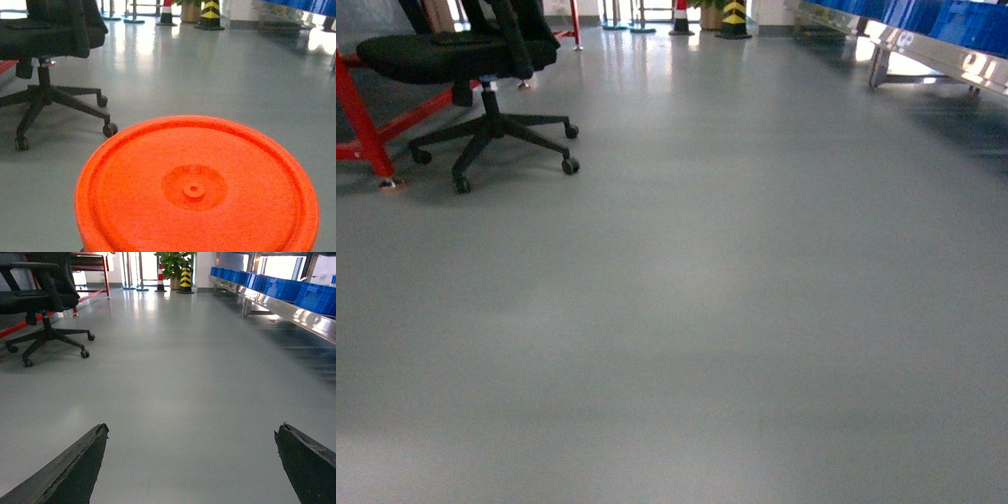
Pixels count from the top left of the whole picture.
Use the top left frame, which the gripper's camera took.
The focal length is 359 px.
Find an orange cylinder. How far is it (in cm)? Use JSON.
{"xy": [197, 225], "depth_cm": 6.4}
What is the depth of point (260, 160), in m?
0.072
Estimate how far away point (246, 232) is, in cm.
6.3
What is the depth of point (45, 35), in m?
1.238
